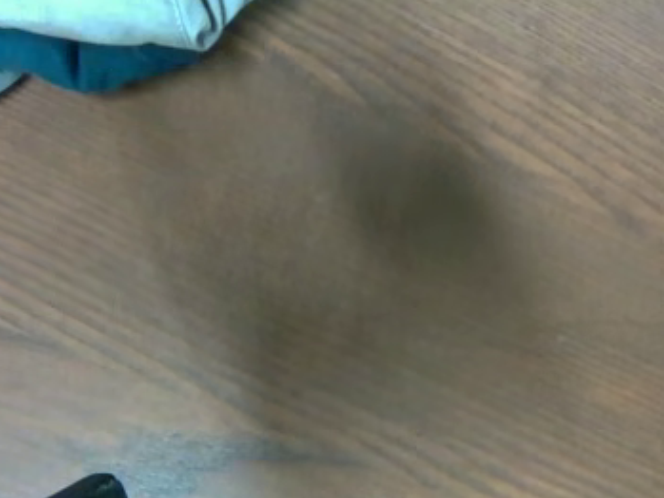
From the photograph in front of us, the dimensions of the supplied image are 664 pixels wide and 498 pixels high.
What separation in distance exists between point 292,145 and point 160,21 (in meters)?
0.096

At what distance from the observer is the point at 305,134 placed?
0.343 metres

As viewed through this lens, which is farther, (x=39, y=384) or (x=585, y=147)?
(x=585, y=147)

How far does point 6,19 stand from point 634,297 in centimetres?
33.0

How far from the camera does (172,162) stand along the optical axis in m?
0.328

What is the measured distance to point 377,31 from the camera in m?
0.372

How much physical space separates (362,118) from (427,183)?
5.1cm

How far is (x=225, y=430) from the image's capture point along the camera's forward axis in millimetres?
289

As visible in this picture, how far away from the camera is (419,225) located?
0.334 metres

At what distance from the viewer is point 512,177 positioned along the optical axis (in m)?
0.352

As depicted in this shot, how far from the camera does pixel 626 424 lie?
311 millimetres

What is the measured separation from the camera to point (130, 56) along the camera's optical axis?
12.02 inches

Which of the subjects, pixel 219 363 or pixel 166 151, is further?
pixel 166 151

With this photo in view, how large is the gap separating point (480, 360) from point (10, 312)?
8.72 inches

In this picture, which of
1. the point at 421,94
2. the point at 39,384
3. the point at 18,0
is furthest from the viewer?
the point at 421,94

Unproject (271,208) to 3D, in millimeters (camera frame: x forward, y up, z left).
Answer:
(327, 21, 30)

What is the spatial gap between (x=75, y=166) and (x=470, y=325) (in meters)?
0.212

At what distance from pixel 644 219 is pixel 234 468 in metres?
0.270

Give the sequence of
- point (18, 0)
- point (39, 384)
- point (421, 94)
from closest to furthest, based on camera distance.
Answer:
point (18, 0) → point (39, 384) → point (421, 94)

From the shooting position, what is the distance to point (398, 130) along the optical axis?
1.153ft

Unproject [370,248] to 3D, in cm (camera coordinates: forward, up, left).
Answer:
(32.6, 0.0, -2.1)

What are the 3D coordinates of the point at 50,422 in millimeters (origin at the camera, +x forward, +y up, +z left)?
(282, -76, 120)

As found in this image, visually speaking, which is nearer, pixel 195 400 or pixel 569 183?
pixel 195 400
